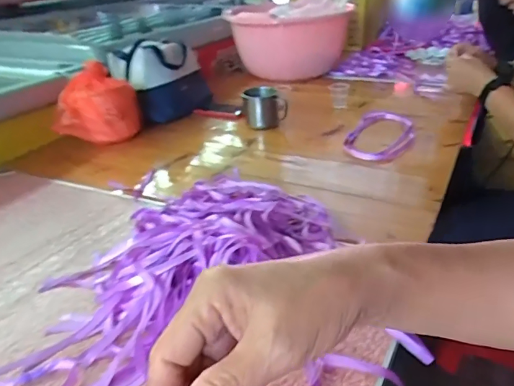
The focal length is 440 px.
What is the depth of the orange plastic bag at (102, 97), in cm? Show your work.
Endpoints: (52, 126), (141, 126)
Physical size: about 19.5 cm
Apparent size = 141 - 52 = 89 px
Depth = focal length * physical size / apparent size = 440 * 19.5 / 89 = 96.4 cm
